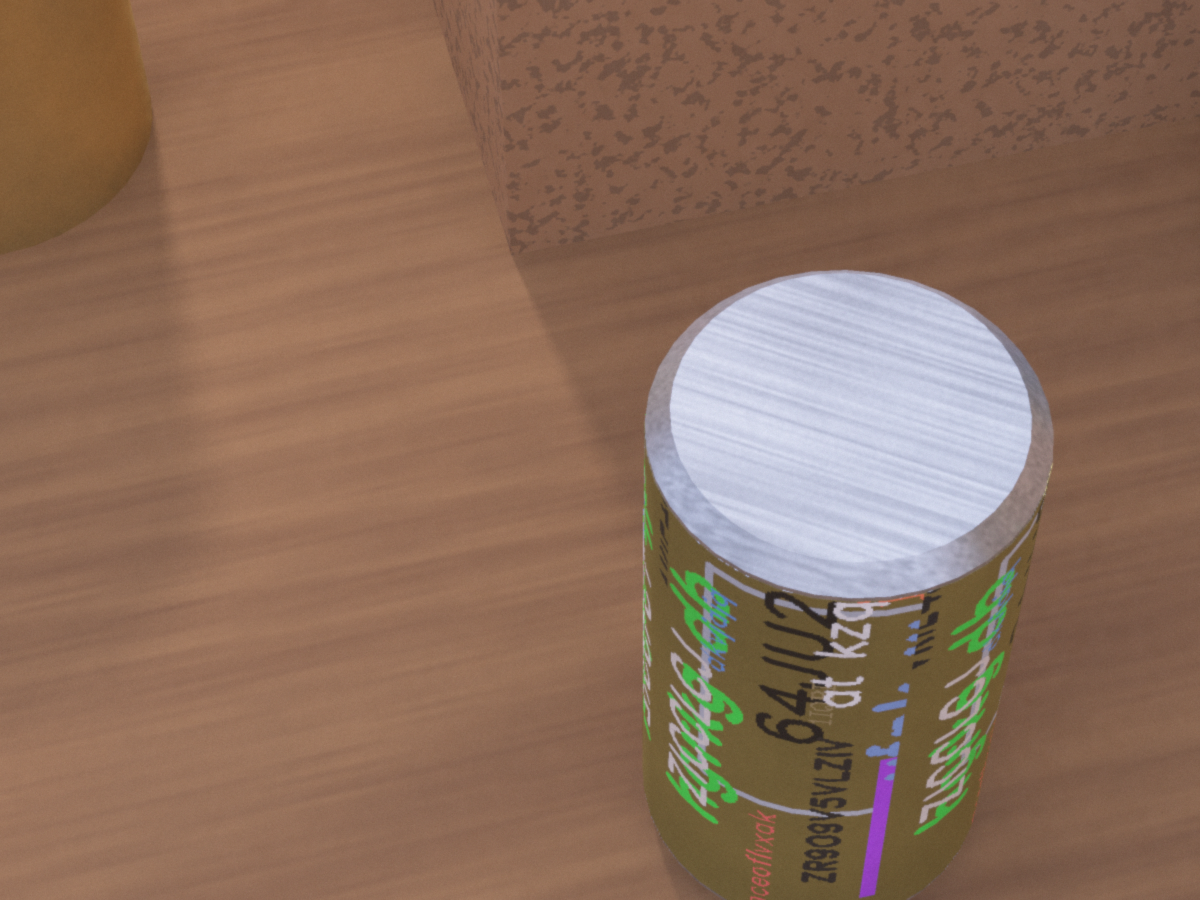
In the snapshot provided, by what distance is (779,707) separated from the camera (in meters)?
0.434

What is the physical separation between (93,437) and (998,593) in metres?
0.231

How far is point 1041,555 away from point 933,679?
12.7 centimetres

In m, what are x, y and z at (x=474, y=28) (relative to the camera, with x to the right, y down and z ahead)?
(-0.028, -0.093, 0.578)

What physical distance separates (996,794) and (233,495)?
0.173 meters

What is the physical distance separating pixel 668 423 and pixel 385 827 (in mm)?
133

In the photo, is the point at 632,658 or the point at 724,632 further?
the point at 632,658

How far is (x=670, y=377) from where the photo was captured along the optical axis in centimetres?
42.5

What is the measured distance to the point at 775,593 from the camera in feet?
1.335

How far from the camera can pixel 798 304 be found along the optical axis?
1.419 ft

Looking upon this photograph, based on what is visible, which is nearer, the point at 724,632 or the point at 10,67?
the point at 724,632

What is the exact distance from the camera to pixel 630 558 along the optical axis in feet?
1.804

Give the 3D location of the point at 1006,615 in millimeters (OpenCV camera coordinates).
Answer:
(67, 27, 433)

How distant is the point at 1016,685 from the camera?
1.741 feet

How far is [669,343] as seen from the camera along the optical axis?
0.584 m

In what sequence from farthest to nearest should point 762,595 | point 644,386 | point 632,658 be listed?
point 644,386, point 632,658, point 762,595

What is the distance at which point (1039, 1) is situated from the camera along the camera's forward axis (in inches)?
22.68
